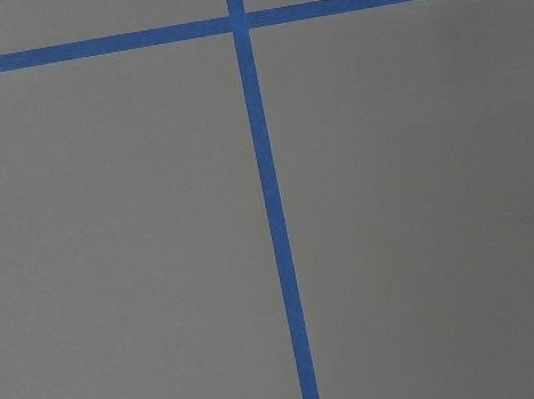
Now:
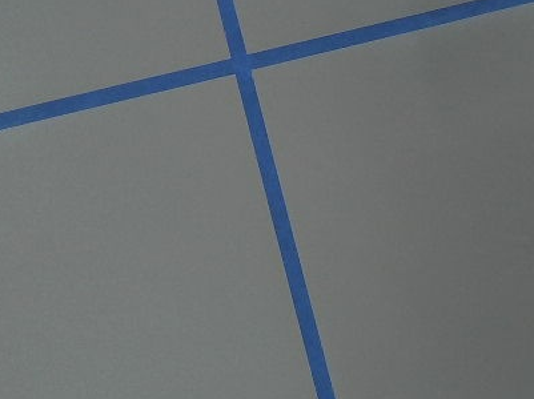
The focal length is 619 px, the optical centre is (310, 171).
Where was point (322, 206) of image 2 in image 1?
[311, 170]
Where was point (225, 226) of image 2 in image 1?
[213, 183]
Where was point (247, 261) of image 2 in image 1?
[232, 219]
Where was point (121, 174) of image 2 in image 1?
[113, 125]
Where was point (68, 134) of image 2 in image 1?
[62, 82]
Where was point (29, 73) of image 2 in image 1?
[27, 18]
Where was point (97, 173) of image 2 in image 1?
[89, 122]
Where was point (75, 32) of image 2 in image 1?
out of view
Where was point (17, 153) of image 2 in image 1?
[11, 97]
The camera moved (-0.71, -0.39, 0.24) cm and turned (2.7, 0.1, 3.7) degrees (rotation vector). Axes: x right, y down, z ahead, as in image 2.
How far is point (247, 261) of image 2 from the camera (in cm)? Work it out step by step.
Match in image 1: (232, 219)
Lens distortion: small
Without the rotation = (232, 219) rotated by (-2.7, -0.1, -3.7) degrees = (235, 253)
Disparity in x = 235 - 247 = -12 px
Pixels from centre = 235 - 310 = -75 px
Depth = (focal length · move right - pixels from centre · move ahead) / disparity = (619 · (-0.71) - (-75) · 0.24) / (-12) = (-439.49 - (-18)) / (-12) = -421.49 / (-12) = 35.1 cm
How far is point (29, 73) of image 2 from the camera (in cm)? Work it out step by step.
Match in image 1: (27, 18)
Lens distortion: small
Without the rotation = (27, 18) rotated by (-2.7, -0.1, -3.7) degrees = (20, 67)
Disparity in x = 20 - 29 = -9 px, too small to triangulate
Depth by eye ≈ 35.8 cm
